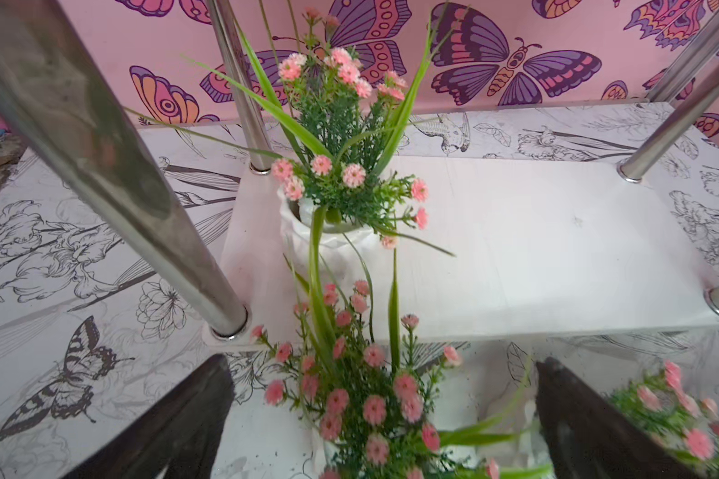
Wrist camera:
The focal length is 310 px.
For alignment with the metal leg at [29, 66], how much vertical motion in the tool frame does the gripper need?
Answer:
up: 8.0 centimetres
Looking at the image, how far left or right of the fingertips is the metal leg at [29, 66]?
Answer:
left: 9.7 centimetres
Lateral offset, tool tip to the white pot at [337, 251]?
Answer:
left: 3.4 centimetres
